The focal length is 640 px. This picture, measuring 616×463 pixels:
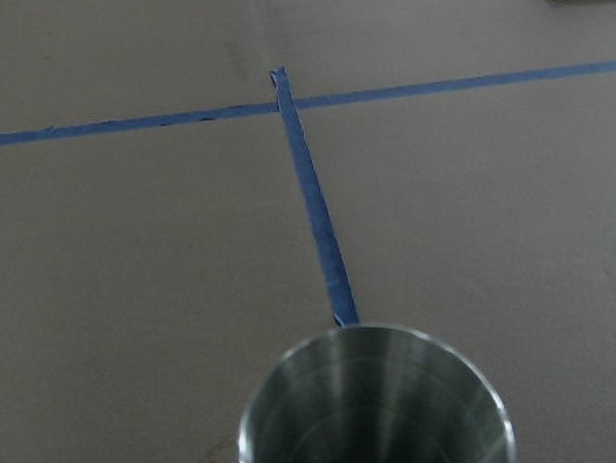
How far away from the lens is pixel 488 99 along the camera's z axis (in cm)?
37.4

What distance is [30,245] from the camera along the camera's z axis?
300mm

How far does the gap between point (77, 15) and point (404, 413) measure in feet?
1.38

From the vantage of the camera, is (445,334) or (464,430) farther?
(445,334)

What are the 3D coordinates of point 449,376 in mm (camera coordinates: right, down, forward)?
(25, 25, 111)

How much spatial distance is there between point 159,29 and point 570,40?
0.28 m

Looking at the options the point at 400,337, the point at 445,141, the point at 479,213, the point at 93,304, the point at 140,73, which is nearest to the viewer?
the point at 400,337

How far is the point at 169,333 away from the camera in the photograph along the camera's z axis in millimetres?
266

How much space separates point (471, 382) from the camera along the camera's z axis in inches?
4.39

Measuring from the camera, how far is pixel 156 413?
0.24 m

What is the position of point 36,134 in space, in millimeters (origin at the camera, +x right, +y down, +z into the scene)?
(-151, -54, 358)

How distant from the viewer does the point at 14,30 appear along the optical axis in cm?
43.6

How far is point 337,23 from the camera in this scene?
0.44 metres

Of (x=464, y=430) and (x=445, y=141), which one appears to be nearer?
(x=464, y=430)

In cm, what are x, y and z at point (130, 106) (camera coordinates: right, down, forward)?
(-10.4, -7.4, 37.4)

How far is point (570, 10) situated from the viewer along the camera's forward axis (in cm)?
44.5

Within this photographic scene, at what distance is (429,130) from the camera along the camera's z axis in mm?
354

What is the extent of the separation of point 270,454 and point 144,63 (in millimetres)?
337

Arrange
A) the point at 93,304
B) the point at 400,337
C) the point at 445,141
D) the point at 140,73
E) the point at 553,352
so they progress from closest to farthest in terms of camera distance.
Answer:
the point at 400,337
the point at 553,352
the point at 93,304
the point at 445,141
the point at 140,73

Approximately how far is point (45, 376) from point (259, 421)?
0.17 meters

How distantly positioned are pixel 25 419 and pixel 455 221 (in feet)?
0.66

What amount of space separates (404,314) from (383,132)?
0.12m

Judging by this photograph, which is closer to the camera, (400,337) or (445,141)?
(400,337)
